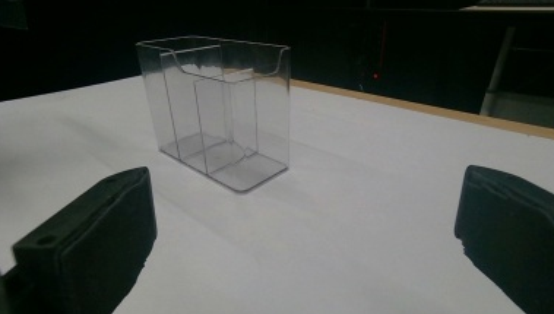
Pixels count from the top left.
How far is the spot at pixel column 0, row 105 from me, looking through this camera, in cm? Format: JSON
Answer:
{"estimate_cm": 43.1}
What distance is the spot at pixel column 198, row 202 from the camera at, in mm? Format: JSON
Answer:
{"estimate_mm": 235}
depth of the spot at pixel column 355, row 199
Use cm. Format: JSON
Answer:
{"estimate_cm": 23.8}
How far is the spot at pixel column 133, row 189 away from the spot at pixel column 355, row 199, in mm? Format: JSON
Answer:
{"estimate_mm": 192}
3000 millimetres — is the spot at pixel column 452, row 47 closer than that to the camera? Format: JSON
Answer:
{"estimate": true}
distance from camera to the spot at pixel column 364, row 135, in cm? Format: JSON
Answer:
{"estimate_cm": 34.5}
